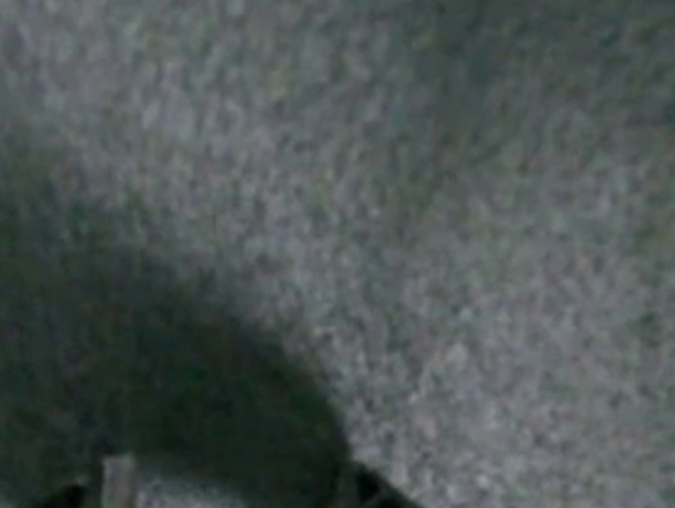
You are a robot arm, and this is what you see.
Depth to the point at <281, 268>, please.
11.5 cm

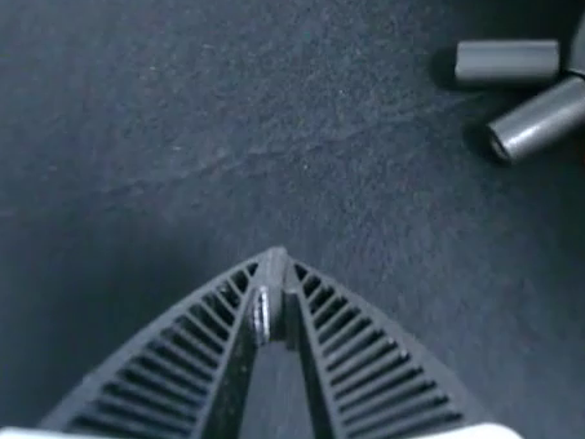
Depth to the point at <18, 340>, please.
24.2 cm

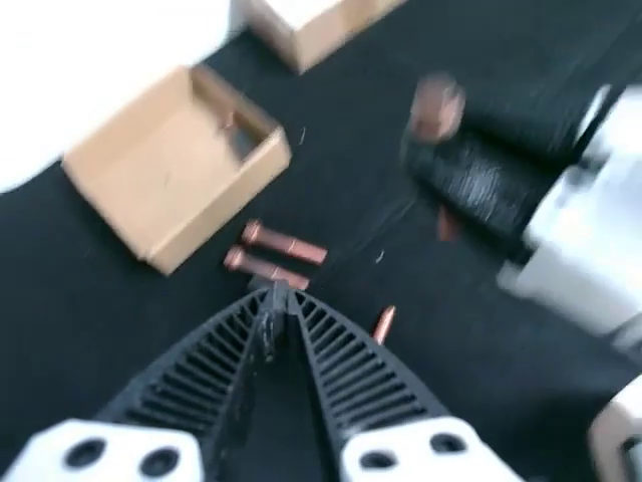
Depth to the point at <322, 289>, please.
37.2 cm

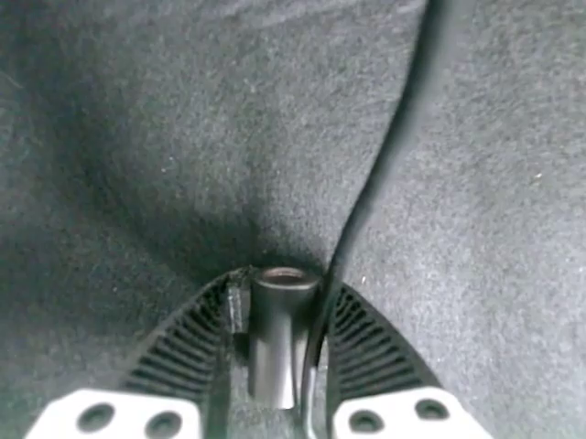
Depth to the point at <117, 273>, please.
12.0 cm

